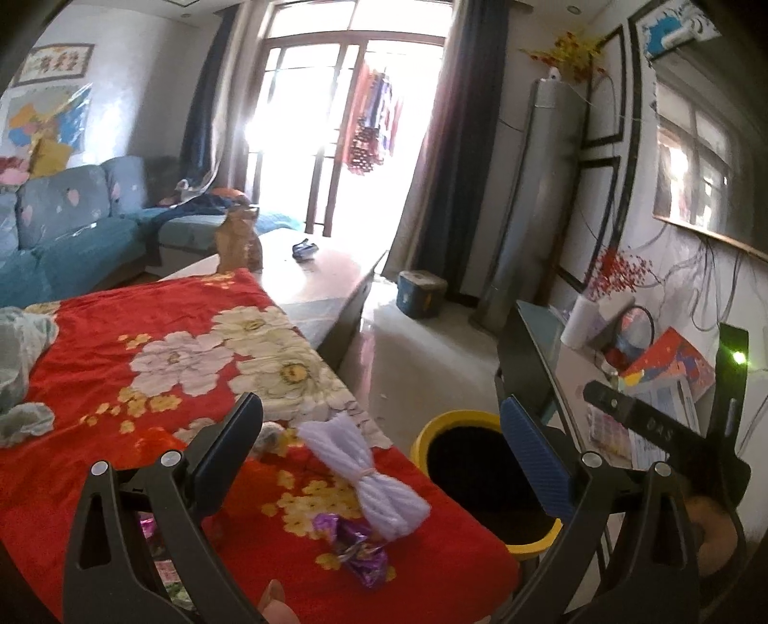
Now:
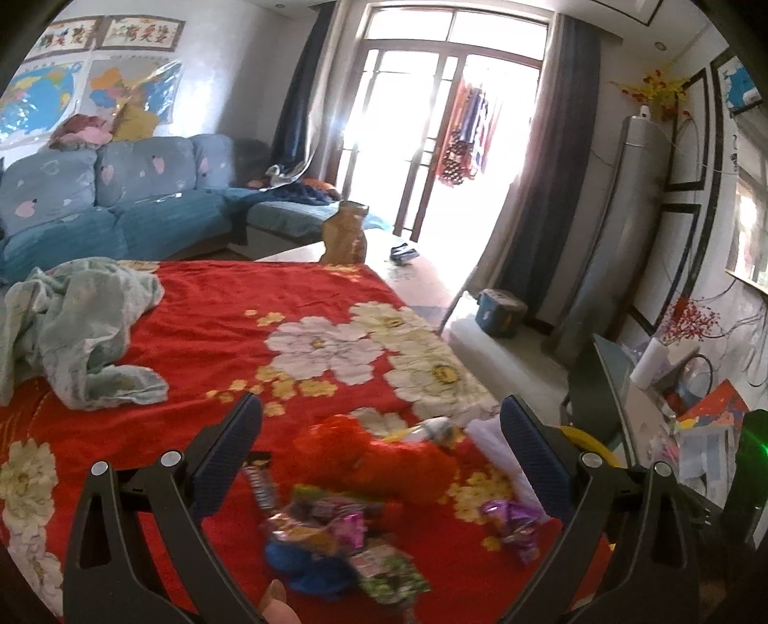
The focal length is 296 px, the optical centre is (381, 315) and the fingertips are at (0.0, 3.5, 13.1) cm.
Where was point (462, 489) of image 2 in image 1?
[296, 500]
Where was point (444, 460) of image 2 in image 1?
[257, 470]
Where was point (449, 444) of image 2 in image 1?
[276, 451]
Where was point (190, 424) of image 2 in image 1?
[67, 447]
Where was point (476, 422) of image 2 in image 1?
[309, 424]
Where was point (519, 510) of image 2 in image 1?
[352, 526]
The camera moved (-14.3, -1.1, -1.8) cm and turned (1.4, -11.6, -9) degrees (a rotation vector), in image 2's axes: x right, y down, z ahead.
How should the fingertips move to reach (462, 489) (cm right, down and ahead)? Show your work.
Match in image 1: (296, 500)
Lens distortion: too large to triangulate
Depth ≈ 25.8 cm
Right of the camera ≈ 8.4 cm
Down from the camera ≈ 18.0 cm
From the fingertips = (right, down, depth) - fingertips = (8.4, 18.0, 25.8) - (0.0, 3.5, 13.1) = (8.4, 14.5, 12.7) cm
Between the fingers? no
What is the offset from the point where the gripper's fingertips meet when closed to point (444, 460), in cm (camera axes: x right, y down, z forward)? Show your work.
Match in image 1: (257, 470)
Lens distortion: too large to triangulate
Depth ≈ 24.5 cm
Right of the camera ≈ 5.8 cm
Down from the camera ≈ 13.4 cm
From the fingertips = (right, down, depth) - fingertips = (5.8, 13.4, 24.5) - (0.0, 3.5, 13.1) = (5.8, 9.9, 11.4) cm
Between the fingers? no
